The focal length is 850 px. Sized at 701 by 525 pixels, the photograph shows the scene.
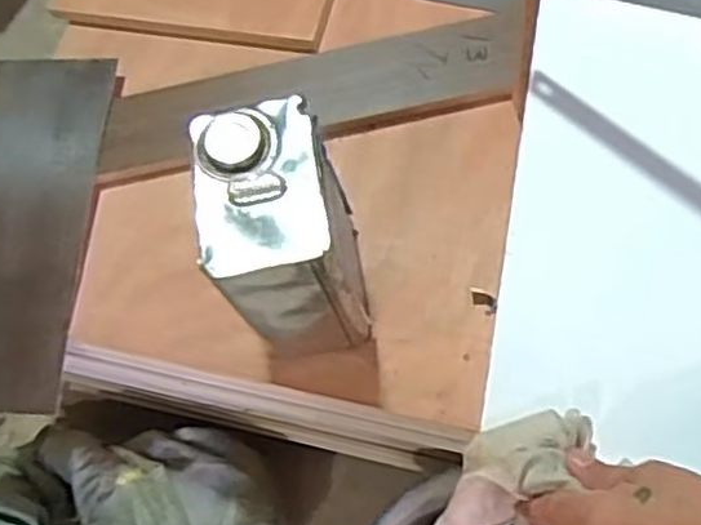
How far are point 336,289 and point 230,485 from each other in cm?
45.6

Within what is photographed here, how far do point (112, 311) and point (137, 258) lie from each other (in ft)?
0.206

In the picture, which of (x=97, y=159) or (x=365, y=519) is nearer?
(x=97, y=159)

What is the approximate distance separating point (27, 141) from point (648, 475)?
797 millimetres

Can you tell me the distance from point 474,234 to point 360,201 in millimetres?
130

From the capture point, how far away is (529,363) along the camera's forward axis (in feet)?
1.885

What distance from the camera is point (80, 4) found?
1049 mm

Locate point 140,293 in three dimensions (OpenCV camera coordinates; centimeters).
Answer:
(-22.1, 3.2, 90.3)

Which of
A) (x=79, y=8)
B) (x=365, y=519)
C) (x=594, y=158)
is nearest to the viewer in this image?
(x=594, y=158)

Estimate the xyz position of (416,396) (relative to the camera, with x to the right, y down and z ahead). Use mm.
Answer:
(66, 133, 844)

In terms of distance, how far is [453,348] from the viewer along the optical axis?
852mm

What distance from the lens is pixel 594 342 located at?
574 mm

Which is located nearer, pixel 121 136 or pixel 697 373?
pixel 697 373

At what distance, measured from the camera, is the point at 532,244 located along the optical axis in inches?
23.70

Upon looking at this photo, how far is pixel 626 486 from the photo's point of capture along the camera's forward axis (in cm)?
47.9

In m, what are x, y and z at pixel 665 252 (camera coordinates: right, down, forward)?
(0.219, -0.007, 0.581)

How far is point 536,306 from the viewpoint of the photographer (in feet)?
1.933

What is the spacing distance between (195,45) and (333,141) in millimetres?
225

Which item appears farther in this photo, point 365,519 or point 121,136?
point 365,519

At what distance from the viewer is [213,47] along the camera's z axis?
3.366 feet

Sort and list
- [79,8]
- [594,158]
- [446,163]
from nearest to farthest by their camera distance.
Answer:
[594,158]
[446,163]
[79,8]

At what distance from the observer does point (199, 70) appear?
1.021 m

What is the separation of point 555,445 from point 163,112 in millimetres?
646
